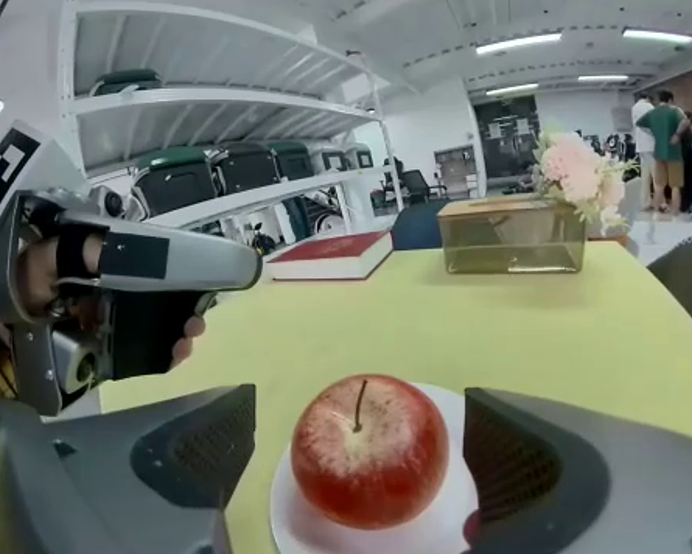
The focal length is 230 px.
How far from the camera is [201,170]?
2.474 ft

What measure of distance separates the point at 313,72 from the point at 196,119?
1.076m

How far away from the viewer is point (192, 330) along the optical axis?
0.437ft

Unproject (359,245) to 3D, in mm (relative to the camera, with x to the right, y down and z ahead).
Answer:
(30, -68, 497)

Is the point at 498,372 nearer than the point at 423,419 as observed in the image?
No

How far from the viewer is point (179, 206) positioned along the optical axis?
70.1 centimetres

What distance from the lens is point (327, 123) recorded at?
1.533 meters

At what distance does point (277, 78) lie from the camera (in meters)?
1.370

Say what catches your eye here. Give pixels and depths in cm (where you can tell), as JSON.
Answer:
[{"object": "glass box", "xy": [513, 234]}, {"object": "red apple", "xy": [369, 450], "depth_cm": 8.0}, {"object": "red book", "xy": [332, 254], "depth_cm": 49.3}]

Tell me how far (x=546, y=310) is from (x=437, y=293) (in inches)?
5.76

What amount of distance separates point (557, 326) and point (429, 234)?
577mm

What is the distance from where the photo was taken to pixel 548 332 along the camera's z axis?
0.193 metres

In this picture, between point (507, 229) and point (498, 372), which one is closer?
point (498, 372)

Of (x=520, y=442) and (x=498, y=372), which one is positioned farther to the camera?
(x=498, y=372)

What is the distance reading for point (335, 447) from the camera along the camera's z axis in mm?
86

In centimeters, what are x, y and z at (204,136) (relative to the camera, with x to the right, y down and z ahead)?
(-77.7, -76.8, 106.8)

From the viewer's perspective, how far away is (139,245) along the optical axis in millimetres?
88

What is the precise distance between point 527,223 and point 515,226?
0.017 m
